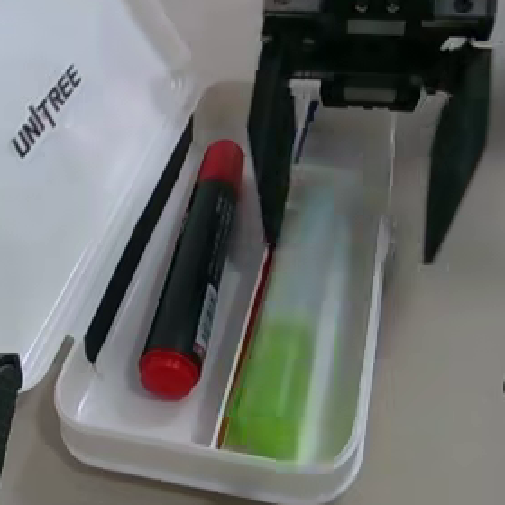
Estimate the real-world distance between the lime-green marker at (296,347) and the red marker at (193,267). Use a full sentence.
The estimated distance from the red marker at (193,267) to the lime-green marker at (296,347) is 46mm.

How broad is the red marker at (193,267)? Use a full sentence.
The width of the red marker at (193,267) is 17mm.

